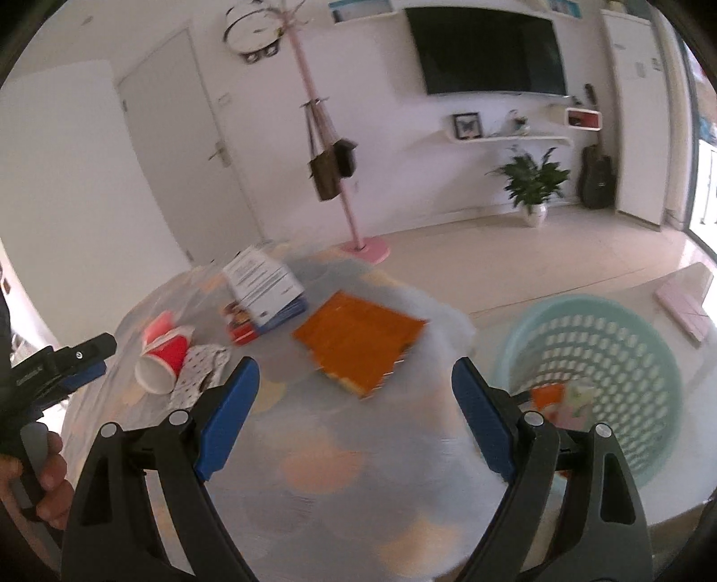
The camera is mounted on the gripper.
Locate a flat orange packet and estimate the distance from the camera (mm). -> (358, 342), 226 mm
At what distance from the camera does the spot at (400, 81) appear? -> around 1276 mm
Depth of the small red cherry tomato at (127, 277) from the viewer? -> This photo doesn't show any small red cherry tomato.
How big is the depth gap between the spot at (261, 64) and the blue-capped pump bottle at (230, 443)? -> I don't see a blue-capped pump bottle.
